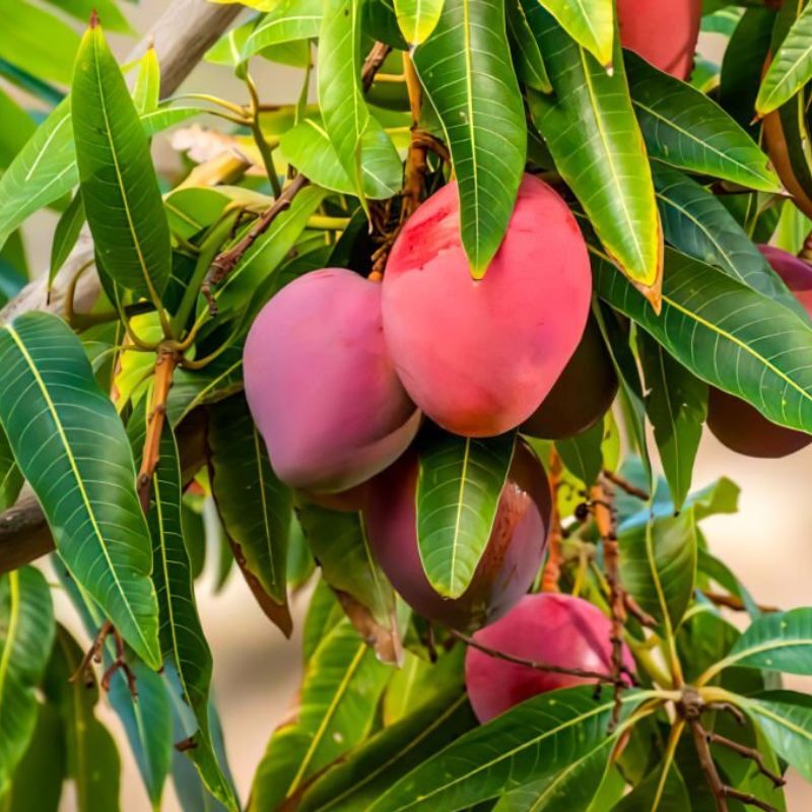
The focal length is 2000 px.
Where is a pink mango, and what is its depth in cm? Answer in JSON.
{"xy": [489, 315], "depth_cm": 79.3}
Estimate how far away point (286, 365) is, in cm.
85.5
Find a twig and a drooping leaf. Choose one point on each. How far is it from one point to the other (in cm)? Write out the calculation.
Twig: at (532, 663), depth ≈ 104.7 cm
Drooping leaf: at (599, 148), depth ≈ 82.7 cm
Difference in the image plane ≈ 24.2 cm
Depth difference = 104.7 - 82.7 = 22.0 cm
Distance = √(difference in the image plane² + depth difference²) = √(24.2² + 22.0²) = 32.7 cm
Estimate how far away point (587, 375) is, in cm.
88.7
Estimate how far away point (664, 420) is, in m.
0.928
